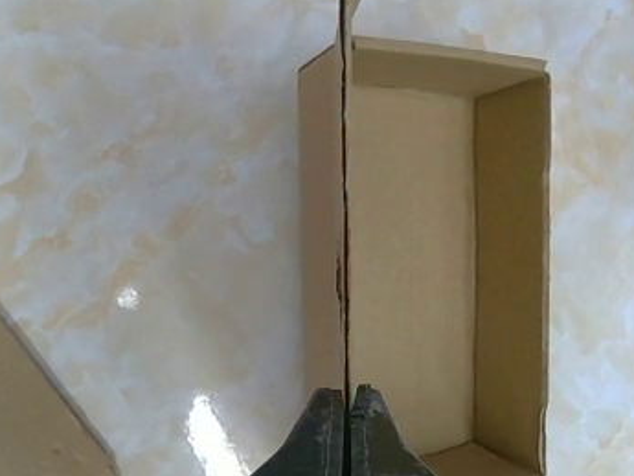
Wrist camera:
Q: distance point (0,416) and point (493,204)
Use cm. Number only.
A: 23.3
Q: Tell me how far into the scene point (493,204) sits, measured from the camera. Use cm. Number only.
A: 32.9
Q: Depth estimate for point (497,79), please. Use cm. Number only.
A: 31.1
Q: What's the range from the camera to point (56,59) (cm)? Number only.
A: 31.4
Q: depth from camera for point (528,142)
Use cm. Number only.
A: 31.2
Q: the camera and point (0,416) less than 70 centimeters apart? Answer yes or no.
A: yes
